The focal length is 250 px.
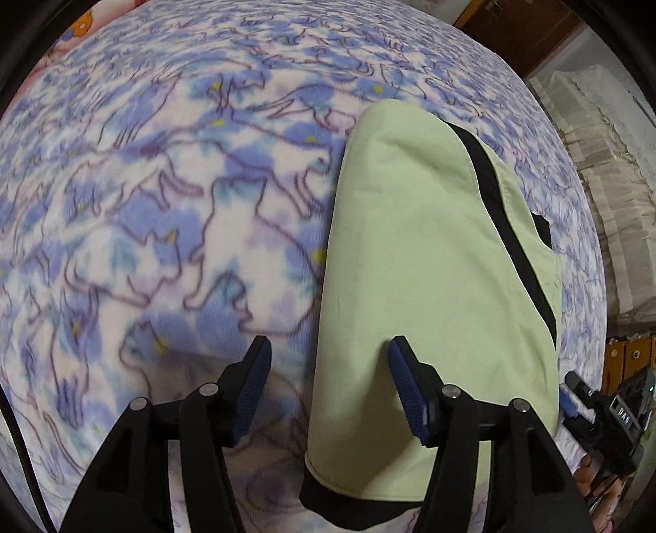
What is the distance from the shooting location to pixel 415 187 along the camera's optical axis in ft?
0.554

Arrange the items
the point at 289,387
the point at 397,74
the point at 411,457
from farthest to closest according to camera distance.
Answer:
1. the point at 397,74
2. the point at 289,387
3. the point at 411,457

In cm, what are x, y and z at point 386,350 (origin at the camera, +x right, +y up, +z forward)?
(3.3, -4.0, 13.3)

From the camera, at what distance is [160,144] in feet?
0.567

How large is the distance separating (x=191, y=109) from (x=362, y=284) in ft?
0.786

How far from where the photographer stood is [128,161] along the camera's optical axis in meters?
0.162

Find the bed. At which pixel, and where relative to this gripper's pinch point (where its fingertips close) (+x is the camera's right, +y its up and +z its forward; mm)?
[163, 204], offset (-126, 91, 31)

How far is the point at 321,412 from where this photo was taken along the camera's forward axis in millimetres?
133

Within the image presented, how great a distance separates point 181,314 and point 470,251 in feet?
0.725

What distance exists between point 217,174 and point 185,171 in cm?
2.9

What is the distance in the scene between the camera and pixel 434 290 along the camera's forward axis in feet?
0.510

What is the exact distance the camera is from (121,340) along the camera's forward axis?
0.133 metres

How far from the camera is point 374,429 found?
12.0cm

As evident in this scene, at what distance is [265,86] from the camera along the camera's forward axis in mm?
212

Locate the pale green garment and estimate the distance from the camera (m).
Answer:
(430, 253), 0.160 m

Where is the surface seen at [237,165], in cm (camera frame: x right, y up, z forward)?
(-7.3, 9.2, 18.4)

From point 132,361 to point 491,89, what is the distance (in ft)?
2.522

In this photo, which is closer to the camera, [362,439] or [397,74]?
[362,439]

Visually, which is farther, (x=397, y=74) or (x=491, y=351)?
(x=397, y=74)
